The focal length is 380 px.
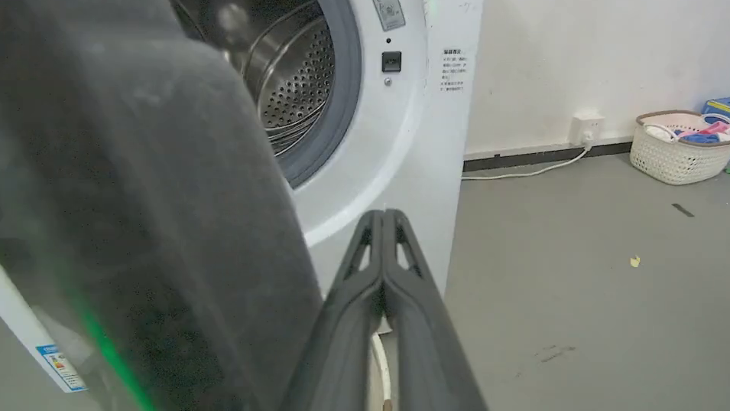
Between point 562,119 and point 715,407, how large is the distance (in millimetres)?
834

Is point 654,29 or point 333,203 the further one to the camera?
point 654,29

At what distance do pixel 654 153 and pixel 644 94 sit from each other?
0.199 m

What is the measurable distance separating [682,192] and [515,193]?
51.2 centimetres

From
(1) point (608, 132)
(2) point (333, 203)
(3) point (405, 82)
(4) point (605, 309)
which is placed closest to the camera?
(3) point (405, 82)

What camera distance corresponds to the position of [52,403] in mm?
599

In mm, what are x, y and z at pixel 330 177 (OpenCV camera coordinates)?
(-43, -36, 477)

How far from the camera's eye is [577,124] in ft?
3.658

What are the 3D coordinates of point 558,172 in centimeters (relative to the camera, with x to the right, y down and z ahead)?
(61.4, -10.4, 113.3)

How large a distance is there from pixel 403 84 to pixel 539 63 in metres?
0.770

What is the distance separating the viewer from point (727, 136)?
39.56 inches

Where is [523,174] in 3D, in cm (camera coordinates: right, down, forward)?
(49.9, -9.5, 113.1)

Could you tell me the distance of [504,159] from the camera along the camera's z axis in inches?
44.98

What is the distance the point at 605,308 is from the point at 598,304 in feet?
0.039

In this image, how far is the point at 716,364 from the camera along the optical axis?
0.587 metres

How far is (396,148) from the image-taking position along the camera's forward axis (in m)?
0.465

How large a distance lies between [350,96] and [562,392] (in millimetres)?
564

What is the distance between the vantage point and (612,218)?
935 mm

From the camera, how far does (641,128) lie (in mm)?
1110

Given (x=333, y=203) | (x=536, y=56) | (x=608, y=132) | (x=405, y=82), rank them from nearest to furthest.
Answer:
(x=405, y=82) → (x=333, y=203) → (x=536, y=56) → (x=608, y=132)

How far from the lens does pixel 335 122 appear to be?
43.8 centimetres

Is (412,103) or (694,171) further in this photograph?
(694,171)

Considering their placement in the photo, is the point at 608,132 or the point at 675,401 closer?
the point at 675,401
